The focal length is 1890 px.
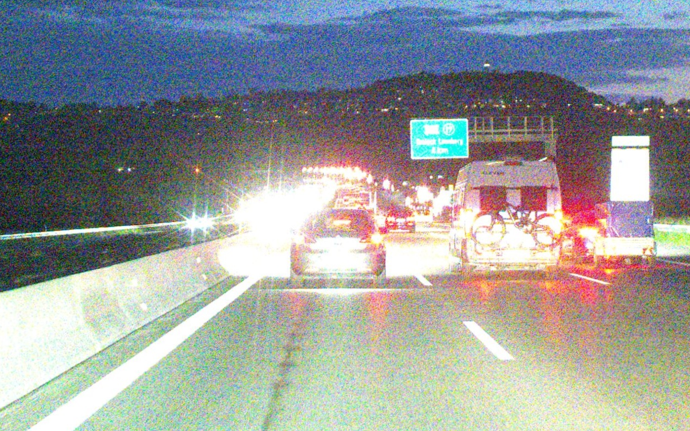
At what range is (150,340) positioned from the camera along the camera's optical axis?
2095 cm

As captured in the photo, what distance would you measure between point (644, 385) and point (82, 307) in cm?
585

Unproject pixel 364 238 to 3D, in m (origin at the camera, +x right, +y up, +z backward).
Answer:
(0.34, -0.41, -33.38)

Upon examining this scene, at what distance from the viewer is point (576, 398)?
14.7m

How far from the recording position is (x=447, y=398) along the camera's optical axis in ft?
48.4

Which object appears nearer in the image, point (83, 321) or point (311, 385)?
point (311, 385)

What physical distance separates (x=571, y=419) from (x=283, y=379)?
3762 millimetres

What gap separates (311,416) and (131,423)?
52.2 inches

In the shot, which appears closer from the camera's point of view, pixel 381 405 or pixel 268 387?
pixel 381 405

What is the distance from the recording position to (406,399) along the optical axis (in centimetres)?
1479

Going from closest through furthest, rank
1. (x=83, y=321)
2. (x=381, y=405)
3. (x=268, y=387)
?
(x=381, y=405), (x=268, y=387), (x=83, y=321)

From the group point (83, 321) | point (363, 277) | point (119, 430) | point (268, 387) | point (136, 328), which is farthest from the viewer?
point (363, 277)

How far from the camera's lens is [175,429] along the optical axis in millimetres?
12729

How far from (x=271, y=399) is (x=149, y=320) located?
8.32 meters

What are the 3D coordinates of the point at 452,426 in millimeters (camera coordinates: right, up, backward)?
(734, -1438, -12952)

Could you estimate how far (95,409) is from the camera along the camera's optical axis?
14.1 m

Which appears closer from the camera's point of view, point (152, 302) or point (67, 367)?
point (67, 367)

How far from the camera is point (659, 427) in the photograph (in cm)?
1284

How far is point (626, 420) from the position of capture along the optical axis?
43.4 ft

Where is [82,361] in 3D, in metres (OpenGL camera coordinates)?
(-2.38, -1.32, -17.22)

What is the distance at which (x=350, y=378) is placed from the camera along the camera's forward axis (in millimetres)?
16480

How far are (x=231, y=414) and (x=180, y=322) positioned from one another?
10796 mm

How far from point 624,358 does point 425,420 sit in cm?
559
